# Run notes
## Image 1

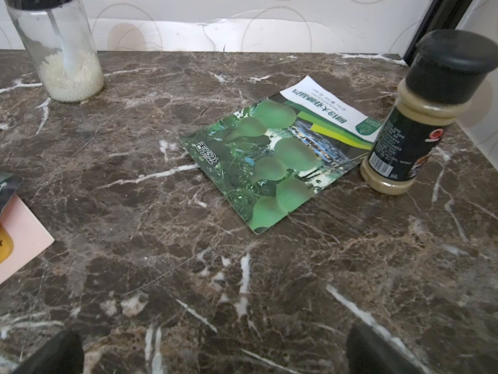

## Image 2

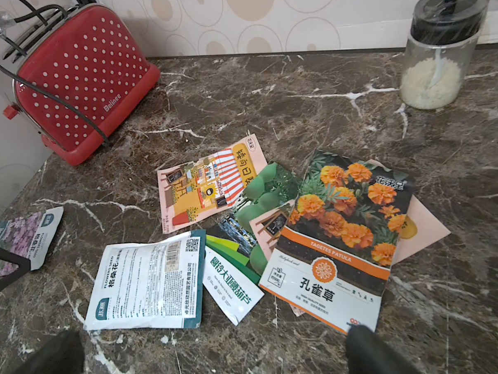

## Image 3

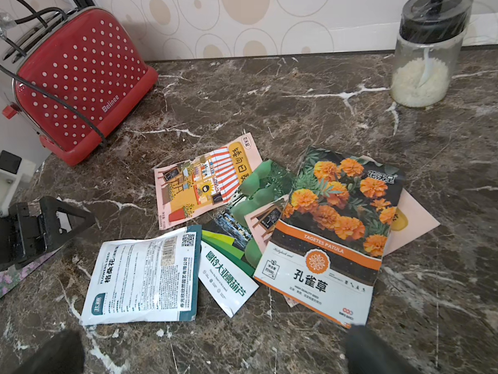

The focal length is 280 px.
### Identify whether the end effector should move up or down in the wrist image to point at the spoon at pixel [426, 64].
up

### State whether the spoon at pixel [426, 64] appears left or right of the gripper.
right

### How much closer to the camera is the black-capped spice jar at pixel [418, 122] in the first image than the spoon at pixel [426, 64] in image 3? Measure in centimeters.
14.2

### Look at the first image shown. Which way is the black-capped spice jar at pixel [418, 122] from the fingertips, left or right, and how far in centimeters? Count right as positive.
+13.2

